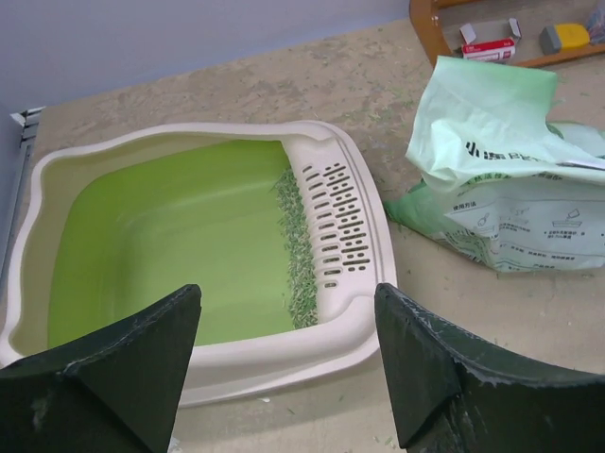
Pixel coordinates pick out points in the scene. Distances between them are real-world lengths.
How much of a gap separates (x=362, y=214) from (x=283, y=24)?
0.406 meters

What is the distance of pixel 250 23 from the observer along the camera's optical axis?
0.580 m

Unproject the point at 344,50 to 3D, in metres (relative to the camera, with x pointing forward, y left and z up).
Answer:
(0.591, -0.060, 0.290)

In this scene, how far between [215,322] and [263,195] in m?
0.171

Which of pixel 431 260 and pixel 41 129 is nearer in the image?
pixel 431 260

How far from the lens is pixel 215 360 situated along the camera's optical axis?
0.935ft

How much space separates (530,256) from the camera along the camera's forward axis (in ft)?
1.123

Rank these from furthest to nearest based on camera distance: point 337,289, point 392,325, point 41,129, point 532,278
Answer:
point 41,129 > point 532,278 > point 337,289 > point 392,325

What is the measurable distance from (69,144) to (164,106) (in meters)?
0.165

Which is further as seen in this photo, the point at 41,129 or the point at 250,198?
the point at 41,129

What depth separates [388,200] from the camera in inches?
18.28

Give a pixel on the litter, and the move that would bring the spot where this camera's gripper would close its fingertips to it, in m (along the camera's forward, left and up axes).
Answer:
(295, 245), offset (0.298, 0.006, 0.005)

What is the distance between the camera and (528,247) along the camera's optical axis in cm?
33.8

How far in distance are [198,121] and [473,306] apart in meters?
0.465

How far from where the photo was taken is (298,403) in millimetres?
380

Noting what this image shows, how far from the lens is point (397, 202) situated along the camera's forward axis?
0.444m

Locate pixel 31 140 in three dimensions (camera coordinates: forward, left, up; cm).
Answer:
(62.4, 47.4, 15.4)

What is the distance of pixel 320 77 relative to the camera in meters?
0.572
